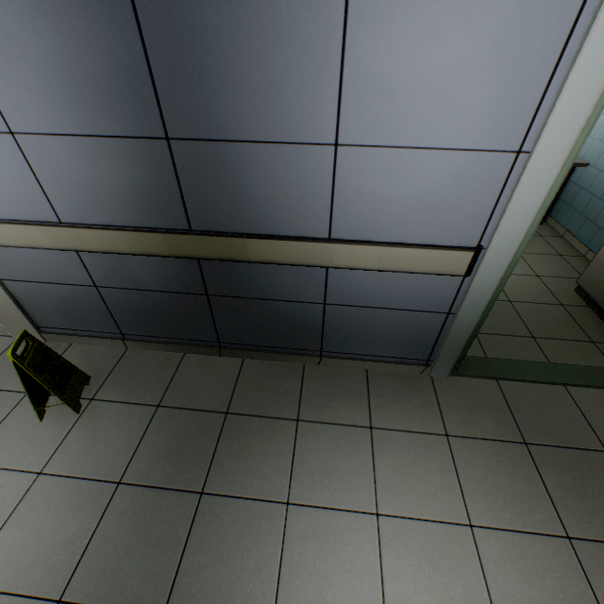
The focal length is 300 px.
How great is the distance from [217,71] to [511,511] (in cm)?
266

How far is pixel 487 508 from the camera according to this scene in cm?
170

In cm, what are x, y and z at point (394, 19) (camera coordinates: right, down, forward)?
(34, -104, 112)

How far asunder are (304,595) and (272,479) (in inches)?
20.9

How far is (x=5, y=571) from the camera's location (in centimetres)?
148

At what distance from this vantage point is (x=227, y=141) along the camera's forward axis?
144cm

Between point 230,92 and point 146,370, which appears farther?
point 146,370

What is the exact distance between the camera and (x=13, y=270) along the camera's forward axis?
213cm

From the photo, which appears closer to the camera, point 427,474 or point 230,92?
point 230,92

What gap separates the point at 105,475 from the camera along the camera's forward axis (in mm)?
1812

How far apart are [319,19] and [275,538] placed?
7.74 ft

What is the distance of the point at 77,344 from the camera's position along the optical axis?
102 inches

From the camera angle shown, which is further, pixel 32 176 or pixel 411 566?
pixel 32 176

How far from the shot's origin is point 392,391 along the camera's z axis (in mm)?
2270

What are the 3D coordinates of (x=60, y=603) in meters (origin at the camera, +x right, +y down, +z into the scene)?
(-1.12, 1.40, 1.40)

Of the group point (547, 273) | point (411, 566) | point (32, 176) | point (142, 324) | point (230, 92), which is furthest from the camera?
point (547, 273)

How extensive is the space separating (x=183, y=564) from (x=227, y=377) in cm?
111

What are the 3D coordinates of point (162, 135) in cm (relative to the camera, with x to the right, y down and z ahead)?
(-67, -80, 146)

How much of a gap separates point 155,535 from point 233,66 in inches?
90.2

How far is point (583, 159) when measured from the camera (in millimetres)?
3875

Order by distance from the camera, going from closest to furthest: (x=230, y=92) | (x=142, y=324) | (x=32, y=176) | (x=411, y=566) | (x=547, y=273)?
(x=230, y=92) < (x=411, y=566) < (x=32, y=176) < (x=142, y=324) < (x=547, y=273)

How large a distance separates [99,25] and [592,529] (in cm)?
336

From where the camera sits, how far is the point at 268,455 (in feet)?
6.26
